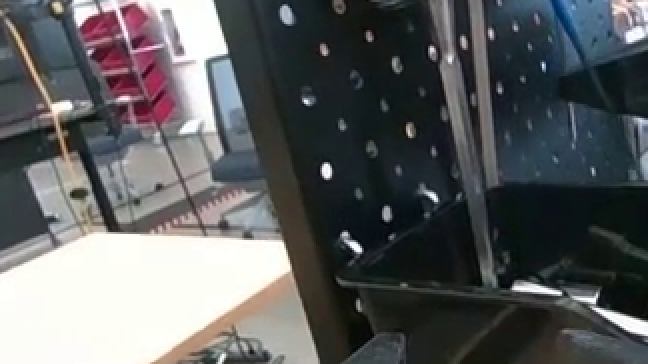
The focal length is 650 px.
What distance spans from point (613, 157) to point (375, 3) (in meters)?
0.261

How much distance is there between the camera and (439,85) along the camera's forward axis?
0.884ft

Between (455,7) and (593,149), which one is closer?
(455,7)

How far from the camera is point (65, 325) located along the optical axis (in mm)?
1123

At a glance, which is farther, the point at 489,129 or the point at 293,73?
the point at 489,129

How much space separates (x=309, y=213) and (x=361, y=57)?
0.060 m

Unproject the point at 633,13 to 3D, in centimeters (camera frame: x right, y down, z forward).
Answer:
(97.2, -53.8, 197.0)

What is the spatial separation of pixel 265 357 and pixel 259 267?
1.609m

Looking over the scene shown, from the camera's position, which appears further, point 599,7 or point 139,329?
point 139,329

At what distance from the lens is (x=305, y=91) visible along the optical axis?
0.219 meters

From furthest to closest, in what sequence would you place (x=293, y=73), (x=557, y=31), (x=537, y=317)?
(x=557, y=31) > (x=293, y=73) > (x=537, y=317)

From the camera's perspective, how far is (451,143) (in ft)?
0.906

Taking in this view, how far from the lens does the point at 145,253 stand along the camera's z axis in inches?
56.37

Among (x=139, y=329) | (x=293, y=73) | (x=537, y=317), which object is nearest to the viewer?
(x=537, y=317)

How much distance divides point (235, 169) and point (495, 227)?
3550 mm

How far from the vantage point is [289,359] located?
2.616 metres

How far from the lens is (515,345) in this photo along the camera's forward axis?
172 millimetres

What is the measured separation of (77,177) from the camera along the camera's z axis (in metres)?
2.755

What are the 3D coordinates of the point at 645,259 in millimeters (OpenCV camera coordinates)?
(122, 29, 229)

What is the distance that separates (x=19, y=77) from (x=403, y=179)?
2.660m

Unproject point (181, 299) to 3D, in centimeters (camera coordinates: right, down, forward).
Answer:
(-23.4, 19.8, 112.2)

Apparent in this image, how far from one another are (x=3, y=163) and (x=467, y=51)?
266.3cm

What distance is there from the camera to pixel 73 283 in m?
1.341
